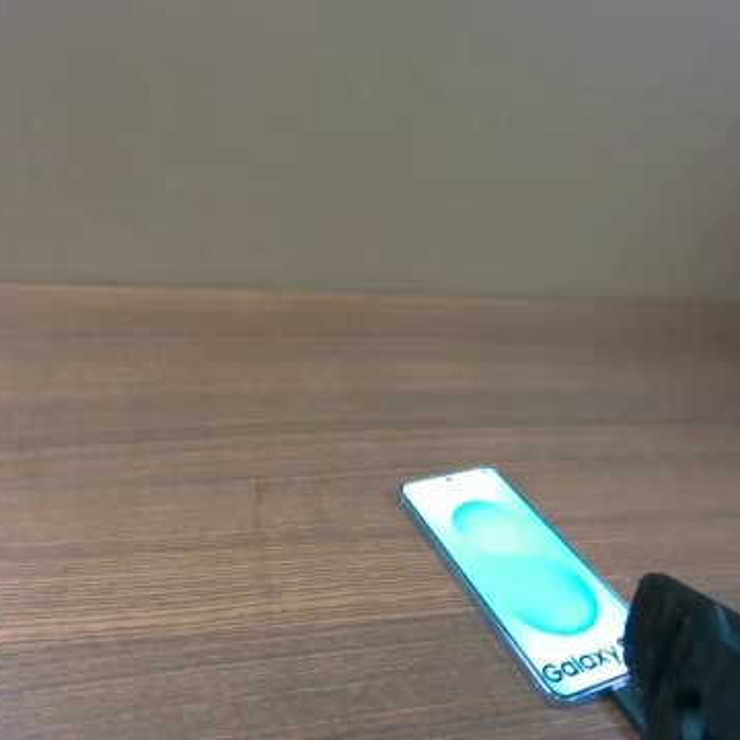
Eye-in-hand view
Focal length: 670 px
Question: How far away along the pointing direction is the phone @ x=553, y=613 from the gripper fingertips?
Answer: approx. 162 millimetres

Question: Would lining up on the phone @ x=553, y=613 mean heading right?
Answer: yes

